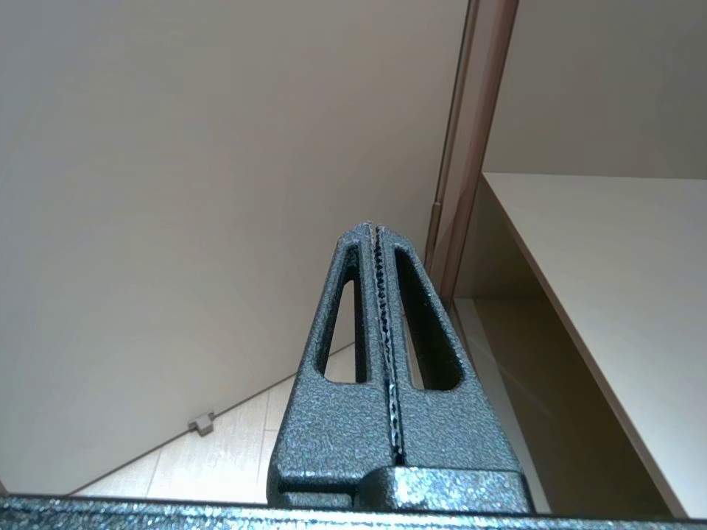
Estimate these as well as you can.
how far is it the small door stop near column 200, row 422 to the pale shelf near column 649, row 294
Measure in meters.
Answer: 0.811 meters.
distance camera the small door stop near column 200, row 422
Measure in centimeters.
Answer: 93.1 centimeters.
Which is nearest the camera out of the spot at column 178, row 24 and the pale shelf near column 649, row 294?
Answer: The spot at column 178, row 24.
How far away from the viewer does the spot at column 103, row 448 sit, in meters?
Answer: 0.853 meters.
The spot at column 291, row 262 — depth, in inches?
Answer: 36.0 inches.
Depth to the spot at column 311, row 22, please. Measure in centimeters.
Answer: 69.3 centimeters.
